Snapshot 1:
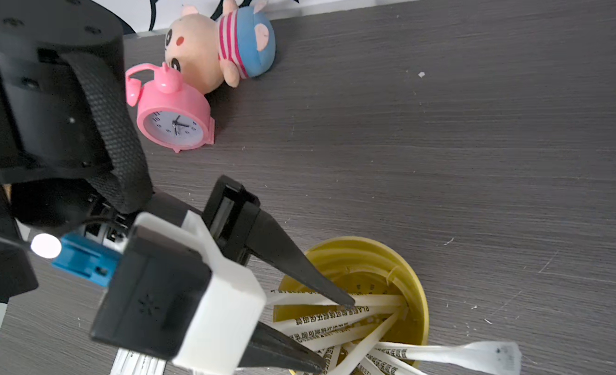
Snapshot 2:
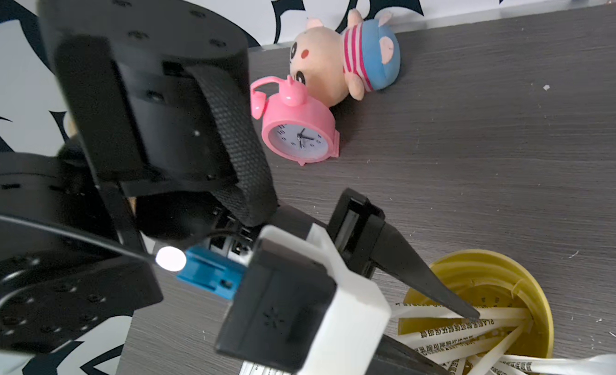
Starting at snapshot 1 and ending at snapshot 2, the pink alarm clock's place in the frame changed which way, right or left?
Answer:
right
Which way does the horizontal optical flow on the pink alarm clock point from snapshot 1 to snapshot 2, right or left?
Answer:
right
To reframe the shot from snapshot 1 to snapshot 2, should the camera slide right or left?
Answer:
left
